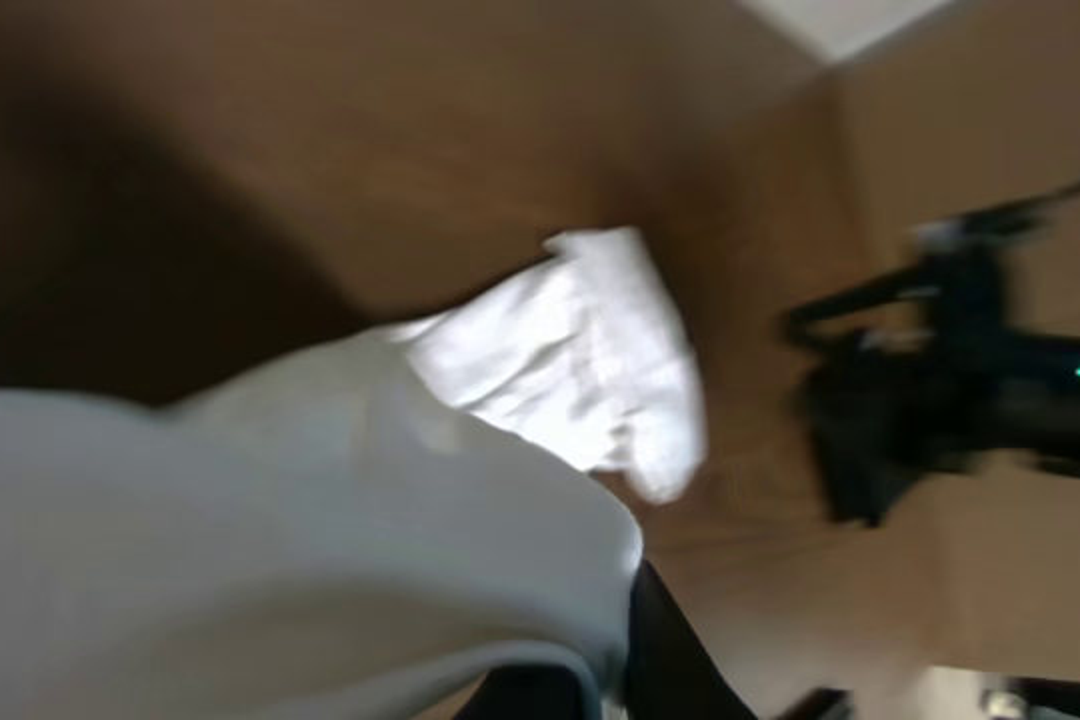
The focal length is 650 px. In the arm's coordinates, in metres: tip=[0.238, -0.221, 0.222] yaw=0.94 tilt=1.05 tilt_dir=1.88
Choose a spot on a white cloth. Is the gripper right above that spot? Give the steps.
White cloth: at (209, 581)
Where the gripper would land: (229, 578)
Offset right in the picture ≈ -0.005 m
Offset up in the picture ≈ -0.001 m
Picture right, in the arm's axes = (cos(yaw), sin(yaw)) = (cos(0.94), sin(0.94)) = (0.590, 0.808)
Picture up, in the arm's axes = (-sin(yaw), cos(yaw)) = (-0.808, 0.590)
Move = offset right * picture right + offset up * picture up = -0.005 * (0.590, 0.808) + (-0.001) * (-0.808, 0.590) = (-0.002, -0.005) m
New position = tip + move = (0.238, -0.221) + (-0.002, -0.005) = (0.236, -0.226) m
Distance to move = sqrt((-0.002)^2 + (-0.005)^2) = 0.005 m
Lined up (within 0.02 m)? 0.005 < 0.02, so yes
